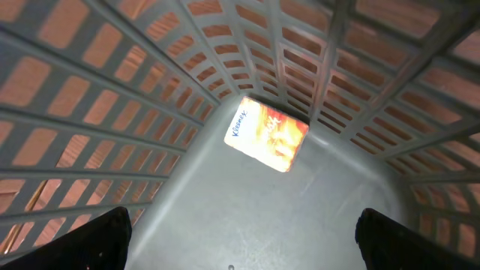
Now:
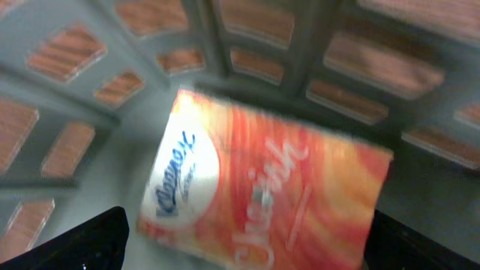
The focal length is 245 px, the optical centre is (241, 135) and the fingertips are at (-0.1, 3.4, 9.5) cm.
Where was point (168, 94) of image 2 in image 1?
[239, 96]
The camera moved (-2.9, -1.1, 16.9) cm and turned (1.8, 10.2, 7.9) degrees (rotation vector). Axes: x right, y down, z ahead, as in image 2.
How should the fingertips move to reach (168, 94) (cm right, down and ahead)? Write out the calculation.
Match in image 1: (239, 96)
Lens distortion: small, but there's too little parallax to triangulate reliably
Depth by eye ≈ 9.9 cm
Right of the camera = (x − centre x) × depth ÷ focal length = (168 − 241) × 9.9 ÷ 245 = -2.9 cm
Down from the camera = (y − centre y) × depth ÷ focal length = (94 − 135) × 9.9 ÷ 245 = -1.7 cm
From the fingertips = (right, down, depth) − fingertips = (-2.9, -1.7, 9.9) − (-0.1, 3.4, 9.5) = (-2.8, -5.1, 0.4) cm
Between the fingers? no
